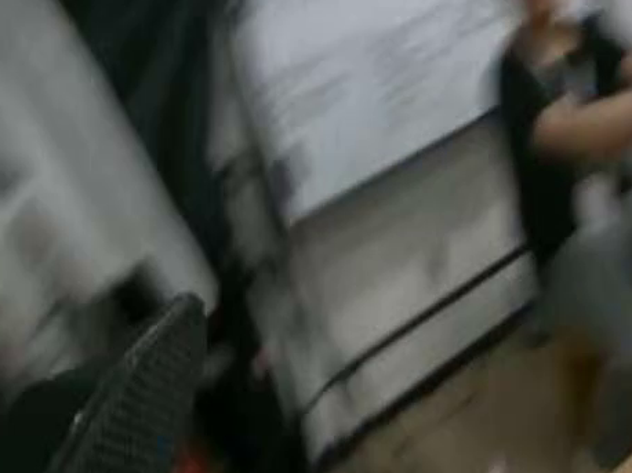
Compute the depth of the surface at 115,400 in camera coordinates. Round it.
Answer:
4 in
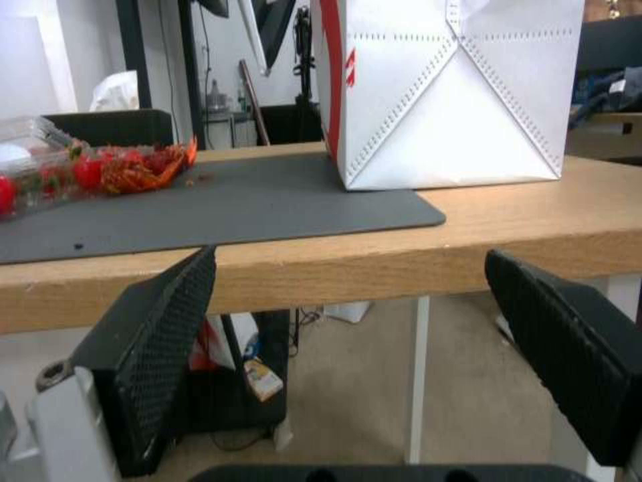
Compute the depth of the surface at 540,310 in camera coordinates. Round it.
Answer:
4 in
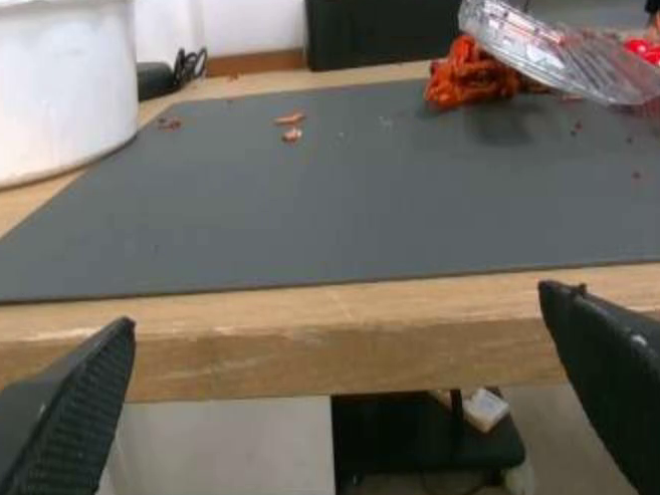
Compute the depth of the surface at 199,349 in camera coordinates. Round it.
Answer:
7 in
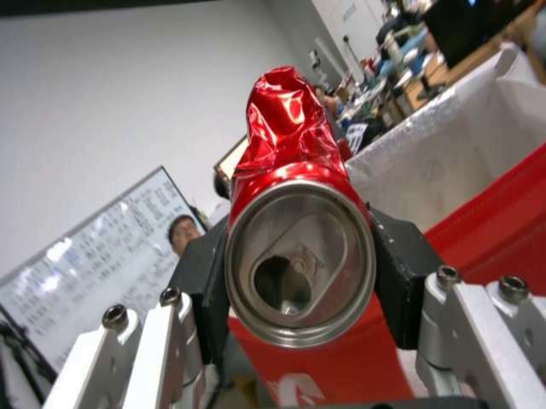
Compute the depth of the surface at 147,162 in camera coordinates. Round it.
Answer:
100 in
